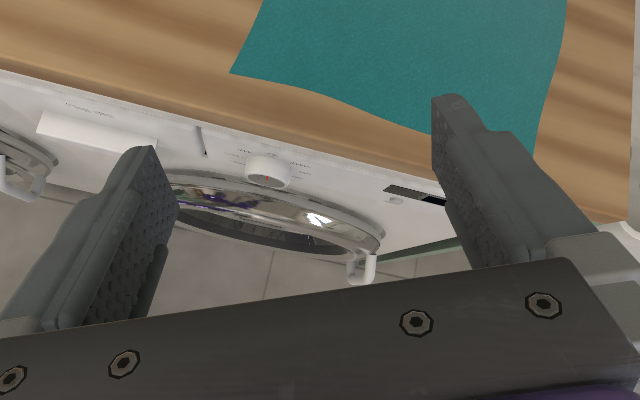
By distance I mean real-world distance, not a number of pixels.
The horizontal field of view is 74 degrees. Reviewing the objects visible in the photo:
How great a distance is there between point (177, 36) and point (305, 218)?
12.04 inches

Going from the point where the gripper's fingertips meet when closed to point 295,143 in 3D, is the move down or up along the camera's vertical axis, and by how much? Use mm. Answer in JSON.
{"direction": "up", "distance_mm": 34}

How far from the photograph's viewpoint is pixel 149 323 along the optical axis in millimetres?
69

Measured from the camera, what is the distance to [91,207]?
0.118 meters

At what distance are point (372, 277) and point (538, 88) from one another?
0.429m

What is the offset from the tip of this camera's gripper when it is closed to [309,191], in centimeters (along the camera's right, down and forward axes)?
(-0.6, 0.4, 42.3)

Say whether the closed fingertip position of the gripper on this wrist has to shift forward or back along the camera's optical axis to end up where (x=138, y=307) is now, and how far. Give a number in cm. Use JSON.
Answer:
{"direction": "back", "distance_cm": 3.5}

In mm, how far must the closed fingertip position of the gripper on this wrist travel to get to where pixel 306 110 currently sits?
220

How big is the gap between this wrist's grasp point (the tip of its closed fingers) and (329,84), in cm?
23.5

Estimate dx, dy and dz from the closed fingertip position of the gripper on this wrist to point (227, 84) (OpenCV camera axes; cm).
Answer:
(-6.9, -8.0, 20.3)

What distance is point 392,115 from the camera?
1.234ft

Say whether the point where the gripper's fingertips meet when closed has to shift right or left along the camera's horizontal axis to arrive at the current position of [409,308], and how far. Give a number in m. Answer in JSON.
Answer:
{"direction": "right", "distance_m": 0.021}

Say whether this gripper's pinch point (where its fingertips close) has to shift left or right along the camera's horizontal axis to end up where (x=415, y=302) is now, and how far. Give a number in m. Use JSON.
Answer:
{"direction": "right", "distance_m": 0.022}

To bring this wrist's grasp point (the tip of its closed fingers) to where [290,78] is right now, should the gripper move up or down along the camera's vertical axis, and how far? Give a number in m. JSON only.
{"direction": "up", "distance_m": 0.088}

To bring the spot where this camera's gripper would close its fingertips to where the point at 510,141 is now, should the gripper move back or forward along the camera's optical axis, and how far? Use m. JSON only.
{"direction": "back", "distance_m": 0.041}

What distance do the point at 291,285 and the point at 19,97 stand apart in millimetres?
888

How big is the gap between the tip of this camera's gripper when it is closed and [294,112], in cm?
21.7

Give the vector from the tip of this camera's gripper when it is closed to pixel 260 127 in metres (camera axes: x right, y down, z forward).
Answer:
(-0.042, -0.045, 0.208)

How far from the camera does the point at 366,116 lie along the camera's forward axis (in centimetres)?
37.2

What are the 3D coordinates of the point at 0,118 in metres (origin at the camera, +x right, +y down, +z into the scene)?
(-0.457, -0.117, 0.613)
